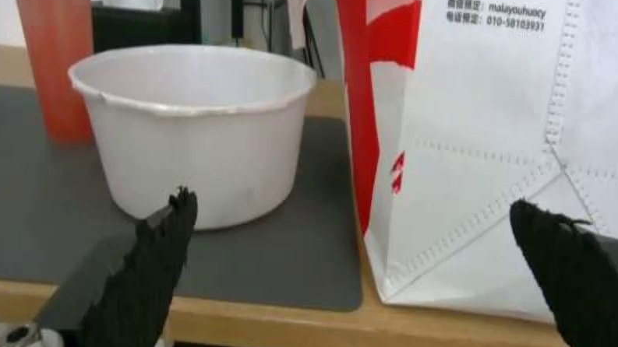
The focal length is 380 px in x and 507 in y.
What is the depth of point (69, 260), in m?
0.302
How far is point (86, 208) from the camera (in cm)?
36.1
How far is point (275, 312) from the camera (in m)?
0.281
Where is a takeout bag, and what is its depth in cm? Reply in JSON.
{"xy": [509, 112], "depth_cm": 24.0}
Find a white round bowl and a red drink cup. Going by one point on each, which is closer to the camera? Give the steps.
White round bowl: pixel (196, 129), depth ≈ 29.1 cm
Red drink cup: pixel (50, 34), depth ≈ 42.0 cm
Depths: 29.1 < 42.0
Answer: white round bowl
